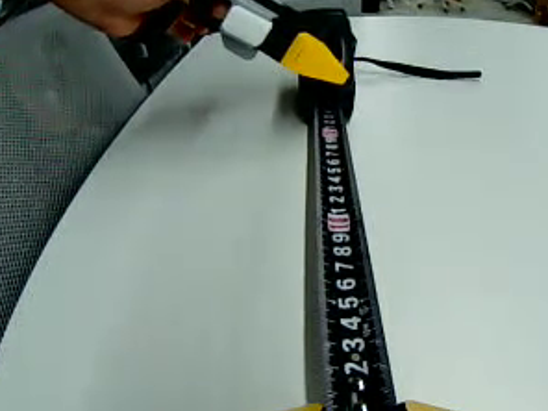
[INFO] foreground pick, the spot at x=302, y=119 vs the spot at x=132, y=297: The spot at x=132, y=297.
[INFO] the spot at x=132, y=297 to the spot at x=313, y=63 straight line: 20.0 cm.
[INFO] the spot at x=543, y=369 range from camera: 12.5 cm.
